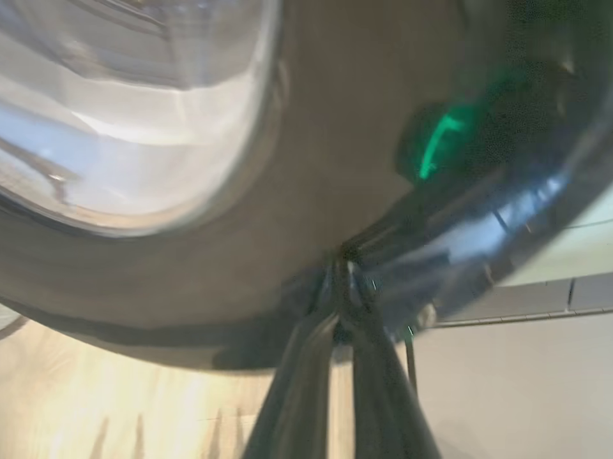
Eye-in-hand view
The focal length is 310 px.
**Question:** In this picture, how far from the camera is pixel <83, 365>? I need it in millimetres. A rough figure will do. Format: JSON
**Answer:** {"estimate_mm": 535}

**Question:** Please tell me the depth of pixel <21, 384> as seen from the camera. I need it in millimetres. A rough figure will do. Format: JSON
**Answer:** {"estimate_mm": 464}

**Question:** Give the depth of pixel <24, 415> relative to the camera. I need it in millimetres. A rough figure will do. Format: JSON
**Answer:** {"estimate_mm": 458}

